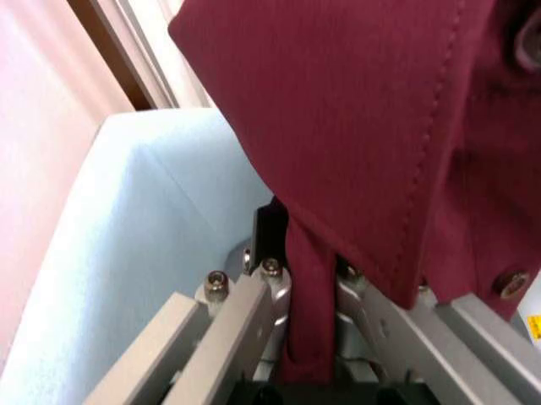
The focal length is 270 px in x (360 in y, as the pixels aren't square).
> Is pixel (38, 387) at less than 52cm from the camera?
yep
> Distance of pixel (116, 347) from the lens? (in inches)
15.7in or so.
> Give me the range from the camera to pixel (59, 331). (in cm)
The camera is 35.3cm from pixel (59, 331).
